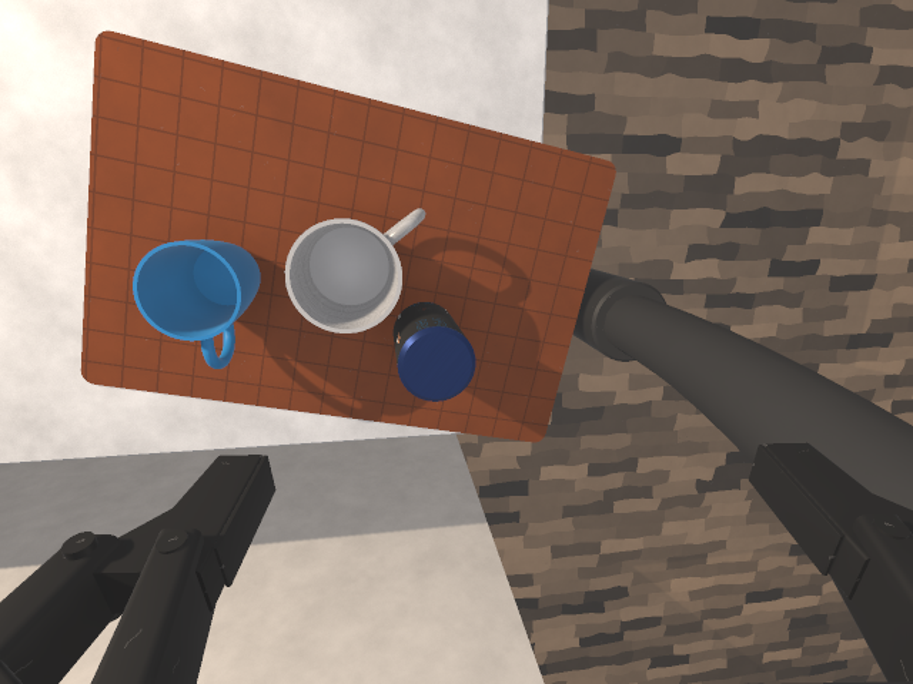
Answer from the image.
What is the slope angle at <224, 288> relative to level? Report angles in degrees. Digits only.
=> 0
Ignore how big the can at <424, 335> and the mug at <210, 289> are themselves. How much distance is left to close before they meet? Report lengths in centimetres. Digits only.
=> 13.0
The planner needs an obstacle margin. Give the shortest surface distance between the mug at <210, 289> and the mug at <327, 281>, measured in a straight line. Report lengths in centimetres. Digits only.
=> 3.2
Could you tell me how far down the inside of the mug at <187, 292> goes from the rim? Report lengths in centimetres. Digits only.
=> 10.1
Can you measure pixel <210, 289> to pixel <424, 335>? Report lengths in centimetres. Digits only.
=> 23.1
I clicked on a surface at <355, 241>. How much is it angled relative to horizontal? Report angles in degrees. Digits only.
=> 0
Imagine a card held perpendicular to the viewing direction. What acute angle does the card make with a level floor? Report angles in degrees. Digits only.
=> 17
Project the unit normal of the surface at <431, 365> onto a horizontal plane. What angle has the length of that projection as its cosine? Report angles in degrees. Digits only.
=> 90
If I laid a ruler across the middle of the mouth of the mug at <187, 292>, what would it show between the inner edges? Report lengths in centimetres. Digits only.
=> 7.2
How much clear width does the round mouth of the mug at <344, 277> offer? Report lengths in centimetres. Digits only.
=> 8.9
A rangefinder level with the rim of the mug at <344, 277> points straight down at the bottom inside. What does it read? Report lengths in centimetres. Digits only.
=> 8.2
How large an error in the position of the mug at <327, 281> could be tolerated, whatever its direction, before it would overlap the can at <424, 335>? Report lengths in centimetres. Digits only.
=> 2.1
